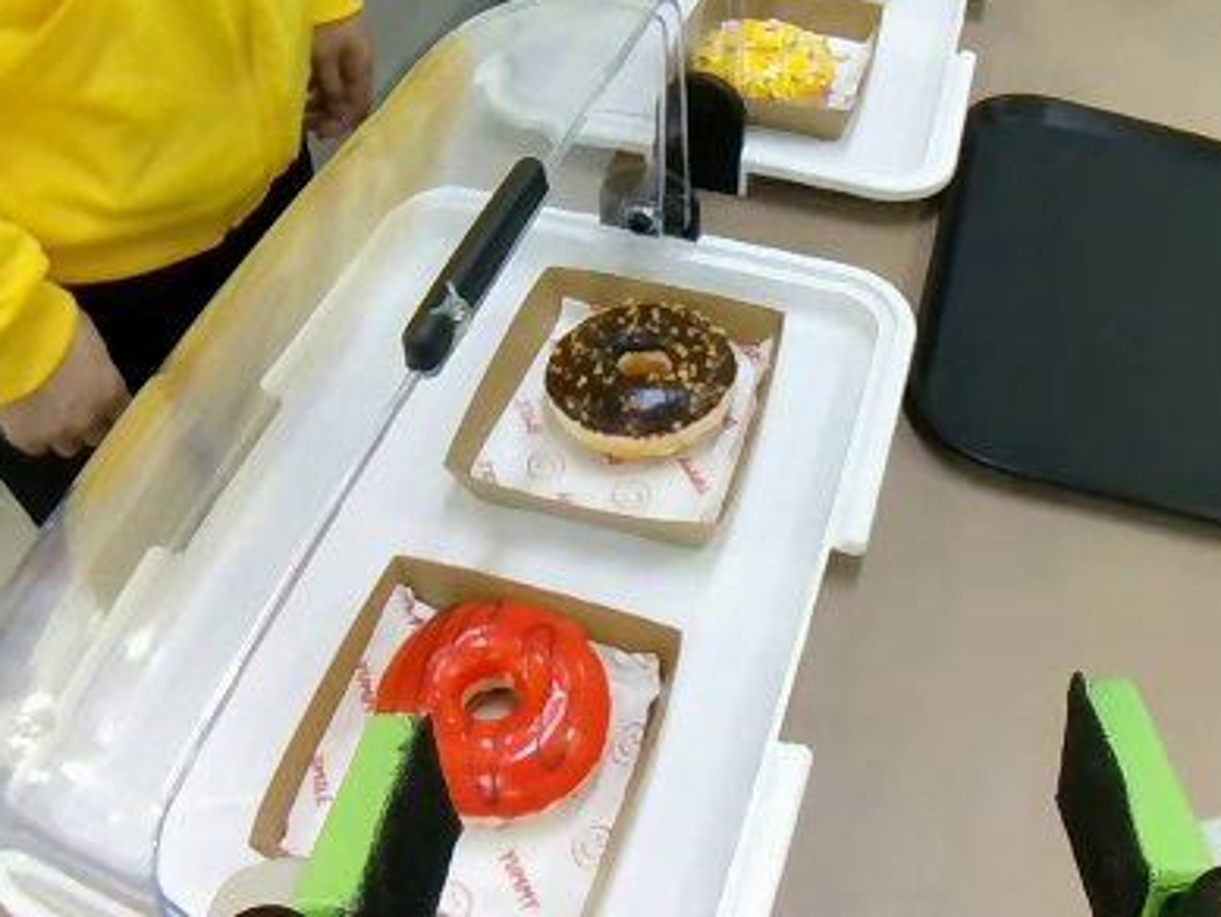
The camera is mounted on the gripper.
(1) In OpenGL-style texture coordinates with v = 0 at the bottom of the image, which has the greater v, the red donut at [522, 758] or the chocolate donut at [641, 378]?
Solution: the chocolate donut
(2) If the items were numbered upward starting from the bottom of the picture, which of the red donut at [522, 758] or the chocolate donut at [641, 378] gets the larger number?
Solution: the chocolate donut
